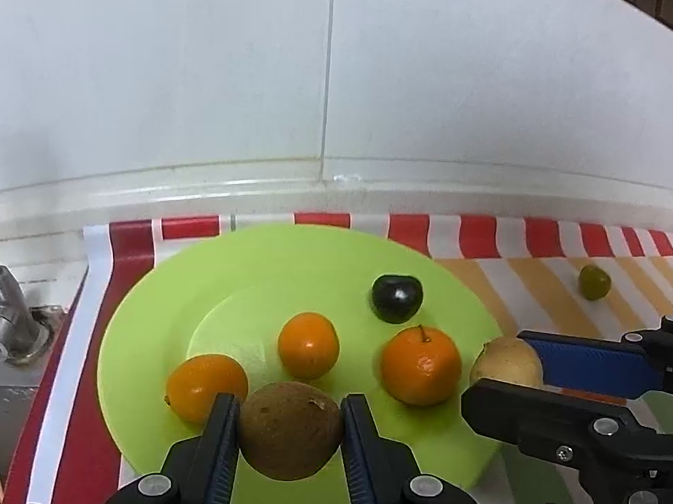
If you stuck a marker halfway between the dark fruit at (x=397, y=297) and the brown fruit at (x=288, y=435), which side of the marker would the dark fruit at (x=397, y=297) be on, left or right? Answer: right
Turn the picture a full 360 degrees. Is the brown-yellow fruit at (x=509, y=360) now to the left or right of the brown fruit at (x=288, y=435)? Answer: right
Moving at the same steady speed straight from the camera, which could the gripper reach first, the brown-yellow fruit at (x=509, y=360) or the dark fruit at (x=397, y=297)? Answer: the brown-yellow fruit
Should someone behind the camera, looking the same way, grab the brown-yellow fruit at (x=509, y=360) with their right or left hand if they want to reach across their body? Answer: left
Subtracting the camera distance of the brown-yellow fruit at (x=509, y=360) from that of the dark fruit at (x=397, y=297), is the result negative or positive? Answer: positive
